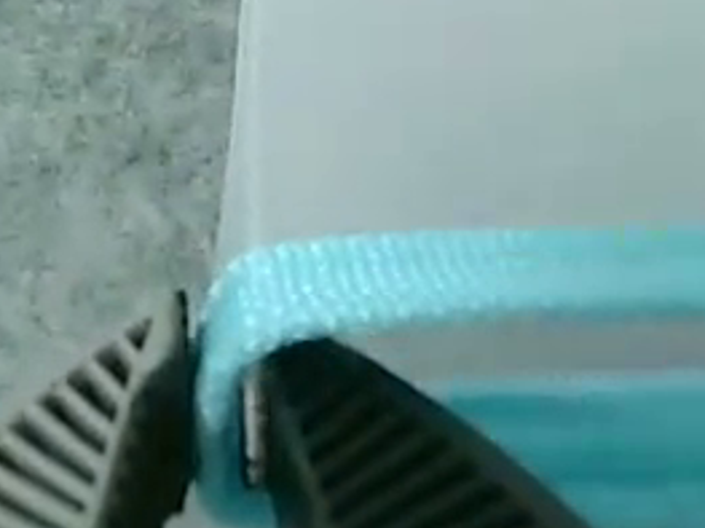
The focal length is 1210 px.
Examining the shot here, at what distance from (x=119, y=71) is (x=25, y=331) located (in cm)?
5.5

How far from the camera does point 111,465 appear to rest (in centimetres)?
10.3

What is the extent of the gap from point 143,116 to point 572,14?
0.275ft

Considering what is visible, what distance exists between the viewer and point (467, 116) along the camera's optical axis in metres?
0.20

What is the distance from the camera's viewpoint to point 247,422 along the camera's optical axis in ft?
0.41

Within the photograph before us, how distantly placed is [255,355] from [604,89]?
0.10 meters

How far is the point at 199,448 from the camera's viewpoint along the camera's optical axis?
127 millimetres

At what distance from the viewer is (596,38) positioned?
205 mm

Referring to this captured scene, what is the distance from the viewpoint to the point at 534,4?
0.21 meters

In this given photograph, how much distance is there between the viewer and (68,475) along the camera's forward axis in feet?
0.33

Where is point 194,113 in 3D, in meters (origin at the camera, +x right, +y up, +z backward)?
(-0.031, 0.029, -0.231)

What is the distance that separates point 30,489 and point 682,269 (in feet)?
0.24

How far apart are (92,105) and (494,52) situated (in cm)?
8.1

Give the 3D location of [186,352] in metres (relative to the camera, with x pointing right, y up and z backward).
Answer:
(-0.017, -0.009, -0.126)

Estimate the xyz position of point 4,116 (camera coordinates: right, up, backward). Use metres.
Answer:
(-0.068, 0.029, -0.234)

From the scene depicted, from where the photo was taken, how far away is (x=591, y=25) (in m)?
0.21

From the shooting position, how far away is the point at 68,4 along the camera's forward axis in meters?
0.24

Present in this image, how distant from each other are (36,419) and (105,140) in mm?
129
